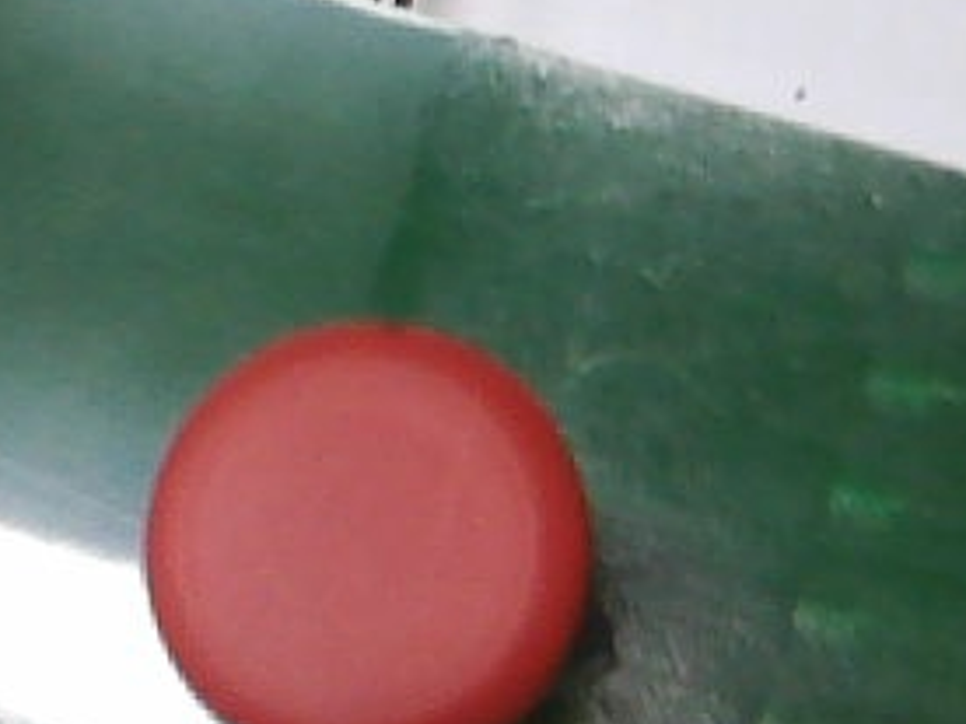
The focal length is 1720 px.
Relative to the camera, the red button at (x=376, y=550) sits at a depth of 14.5 cm.
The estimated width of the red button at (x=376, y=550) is 4.0 cm.
